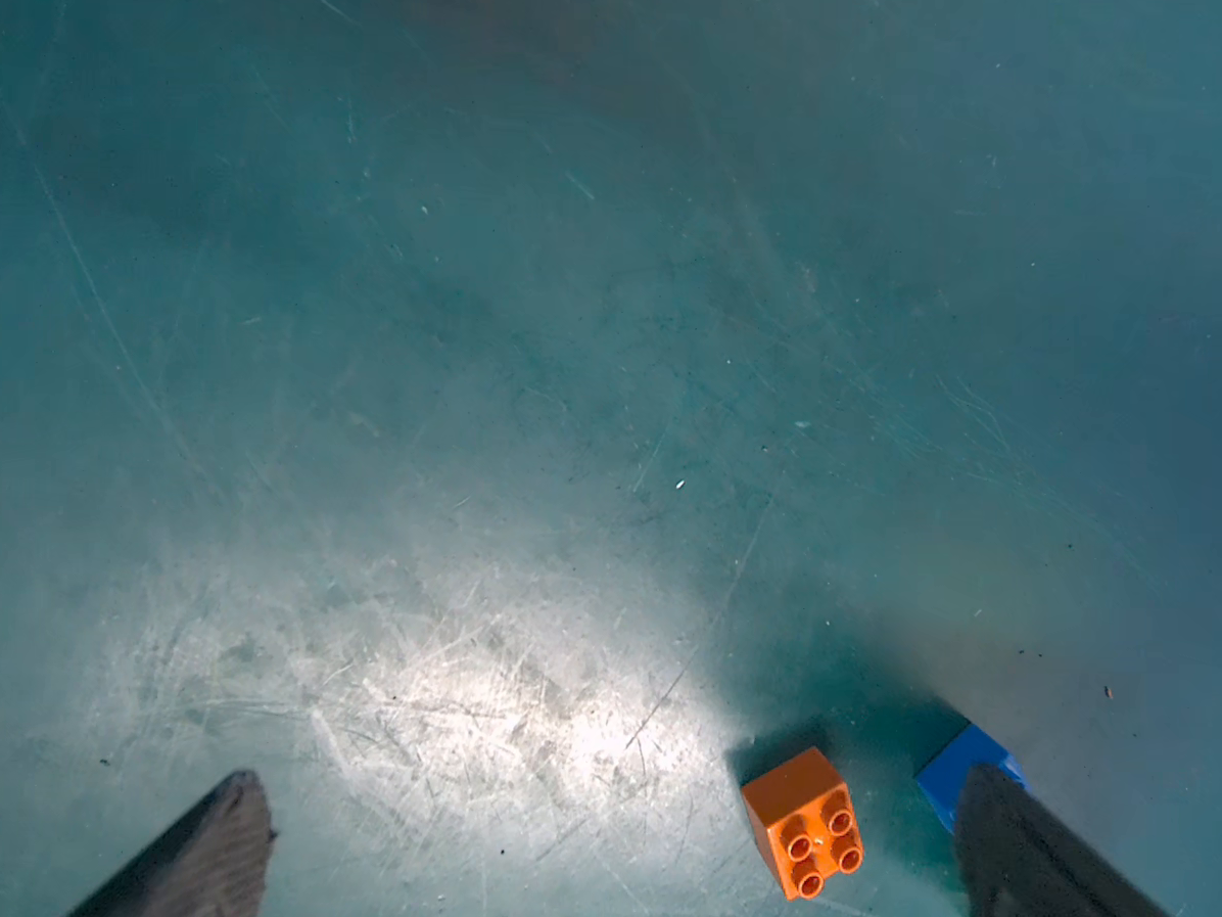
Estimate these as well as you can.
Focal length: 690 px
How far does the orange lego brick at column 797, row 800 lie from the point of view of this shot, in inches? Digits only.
9.0
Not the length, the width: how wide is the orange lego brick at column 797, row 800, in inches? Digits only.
1.3
